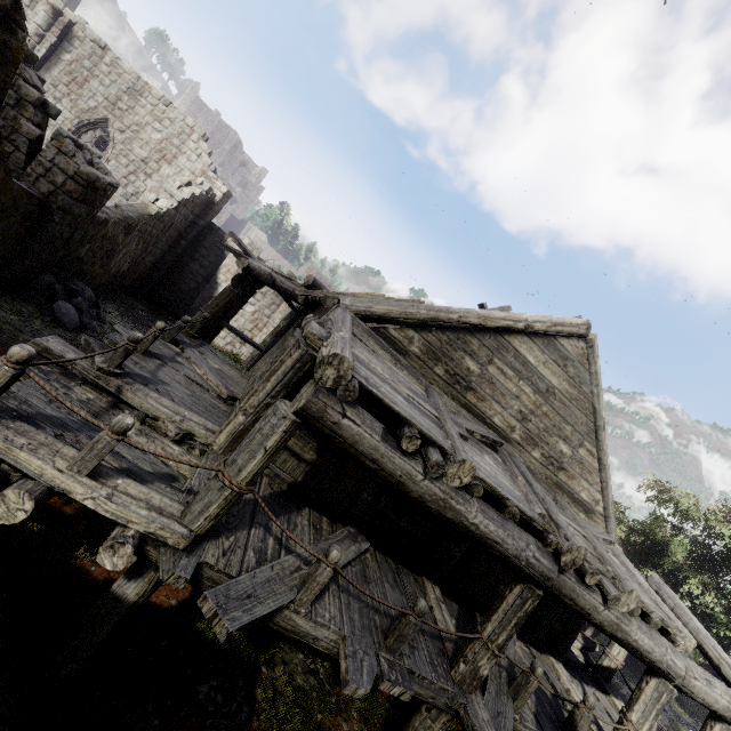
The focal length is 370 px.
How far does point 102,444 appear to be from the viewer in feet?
12.1

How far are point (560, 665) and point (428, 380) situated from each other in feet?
24.4

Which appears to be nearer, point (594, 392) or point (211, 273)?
point (594, 392)

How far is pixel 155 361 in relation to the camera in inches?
288

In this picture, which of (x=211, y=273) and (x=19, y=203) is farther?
(x=211, y=273)

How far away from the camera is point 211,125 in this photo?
70.6 meters

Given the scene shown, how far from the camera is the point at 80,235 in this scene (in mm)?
11766

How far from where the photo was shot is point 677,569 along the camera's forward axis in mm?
13125

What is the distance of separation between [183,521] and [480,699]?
4969 mm

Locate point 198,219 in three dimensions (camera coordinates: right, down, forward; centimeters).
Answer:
(-902, -785, 1970)

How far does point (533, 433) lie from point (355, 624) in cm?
520

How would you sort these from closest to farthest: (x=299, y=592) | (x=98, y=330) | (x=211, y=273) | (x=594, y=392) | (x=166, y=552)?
(x=166, y=552)
(x=299, y=592)
(x=594, y=392)
(x=98, y=330)
(x=211, y=273)

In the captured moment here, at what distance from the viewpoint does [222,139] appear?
2874 inches

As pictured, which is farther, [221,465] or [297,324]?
[297,324]

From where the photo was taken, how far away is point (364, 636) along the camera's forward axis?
478 cm

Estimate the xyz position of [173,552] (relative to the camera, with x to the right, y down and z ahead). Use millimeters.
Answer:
(-2032, 1972, 3859)

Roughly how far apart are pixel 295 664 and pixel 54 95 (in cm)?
2595

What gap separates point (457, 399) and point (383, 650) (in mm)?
4352

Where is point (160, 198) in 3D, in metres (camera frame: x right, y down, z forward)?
(-9.37, -7.65, 16.70)

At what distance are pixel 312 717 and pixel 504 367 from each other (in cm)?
679

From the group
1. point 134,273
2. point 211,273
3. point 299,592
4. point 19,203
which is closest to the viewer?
point 299,592

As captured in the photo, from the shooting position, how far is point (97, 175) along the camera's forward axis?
10.5 metres

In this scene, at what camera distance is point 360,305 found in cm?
658
